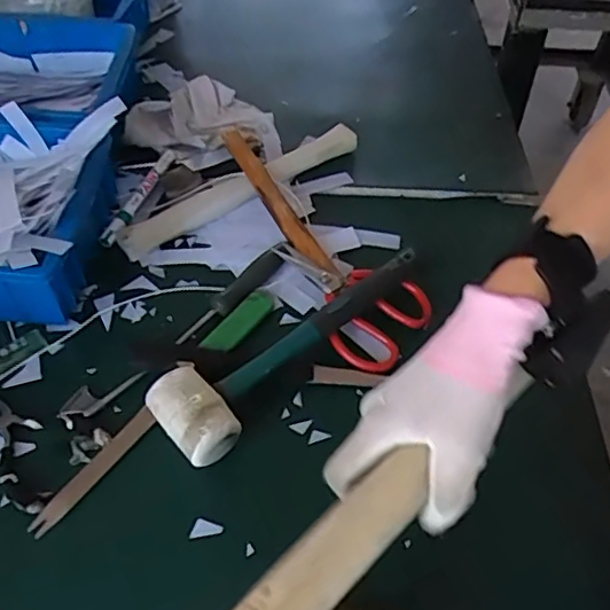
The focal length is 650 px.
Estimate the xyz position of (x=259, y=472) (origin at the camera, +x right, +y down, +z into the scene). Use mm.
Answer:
(-35, 131, 502)

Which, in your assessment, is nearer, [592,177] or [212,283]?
[592,177]

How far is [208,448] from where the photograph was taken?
47.9 centimetres

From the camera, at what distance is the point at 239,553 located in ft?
1.52

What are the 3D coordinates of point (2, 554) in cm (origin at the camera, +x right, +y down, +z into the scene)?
(-21.3, 17.6, 45.5)

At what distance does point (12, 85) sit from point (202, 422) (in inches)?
19.45

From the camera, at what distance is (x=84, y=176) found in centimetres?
59.3

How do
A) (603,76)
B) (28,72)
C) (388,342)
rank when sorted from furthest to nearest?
1. (603,76)
2. (28,72)
3. (388,342)

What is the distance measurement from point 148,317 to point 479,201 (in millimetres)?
381

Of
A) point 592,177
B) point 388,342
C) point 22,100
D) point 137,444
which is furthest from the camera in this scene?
point 22,100

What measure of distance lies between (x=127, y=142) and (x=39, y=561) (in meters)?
0.45

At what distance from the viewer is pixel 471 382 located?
35.3 centimetres

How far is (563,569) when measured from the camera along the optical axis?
20.77 inches

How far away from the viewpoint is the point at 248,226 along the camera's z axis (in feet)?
2.20

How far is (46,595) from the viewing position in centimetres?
44.0

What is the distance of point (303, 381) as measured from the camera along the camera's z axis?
0.55 m

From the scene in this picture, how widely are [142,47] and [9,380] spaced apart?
54.4 centimetres

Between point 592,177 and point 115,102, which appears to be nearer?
point 592,177

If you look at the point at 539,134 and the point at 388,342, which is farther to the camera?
the point at 539,134

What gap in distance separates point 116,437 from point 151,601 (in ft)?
0.42

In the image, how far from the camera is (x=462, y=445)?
34.7 centimetres

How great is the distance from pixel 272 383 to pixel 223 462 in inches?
2.96

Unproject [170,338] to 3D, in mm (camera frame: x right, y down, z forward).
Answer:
(-120, 30, 578)
